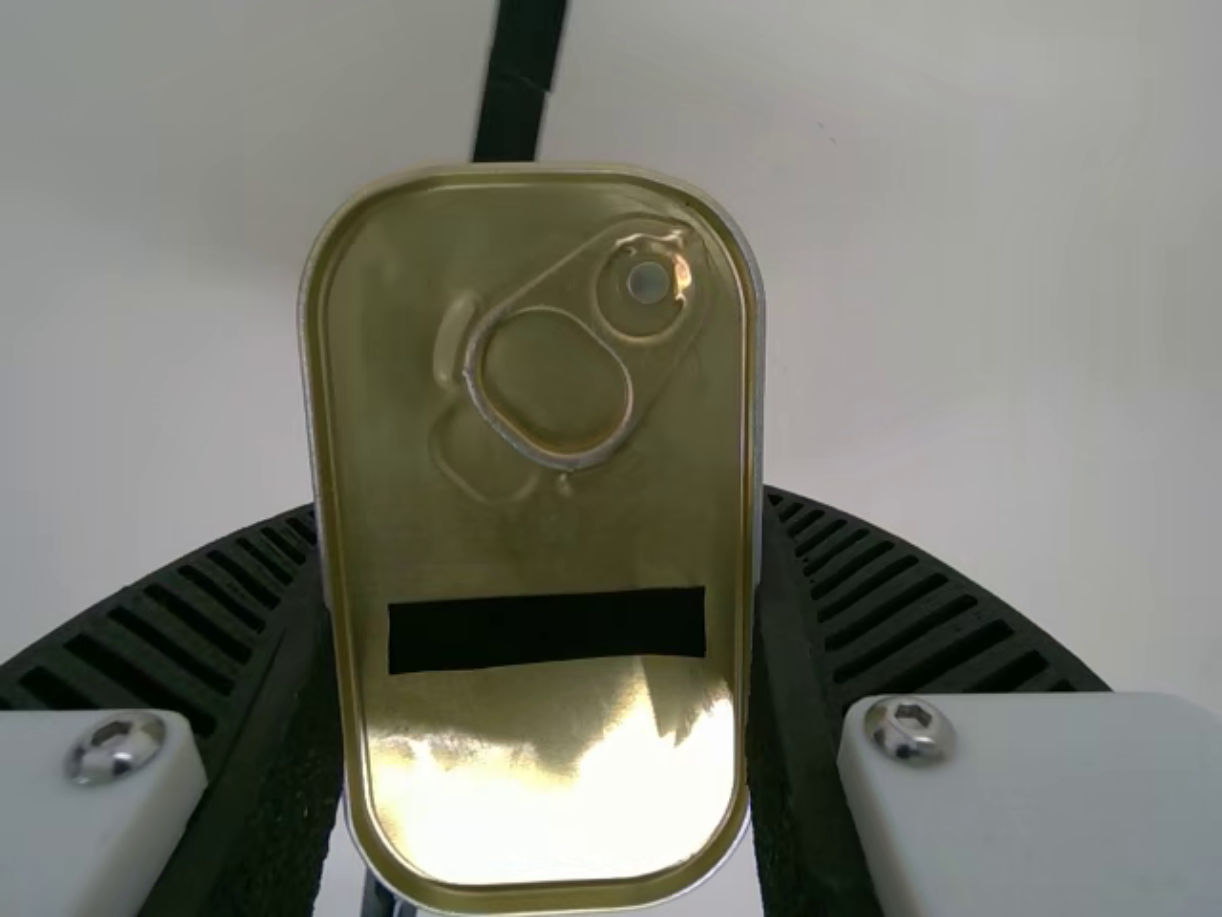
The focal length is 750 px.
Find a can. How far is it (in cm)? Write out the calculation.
Position in the image: (531, 339)
Edges: (321, 538), (758, 538)
Apparent span = 758 - 321 = 437 px
Actual span ≈ 5.5 cm
Distance = focal length × actual span / apparent span = 750 × 5.5 / 437 = 9.4 cm
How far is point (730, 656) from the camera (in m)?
0.098
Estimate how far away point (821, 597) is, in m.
0.092
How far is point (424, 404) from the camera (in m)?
0.091
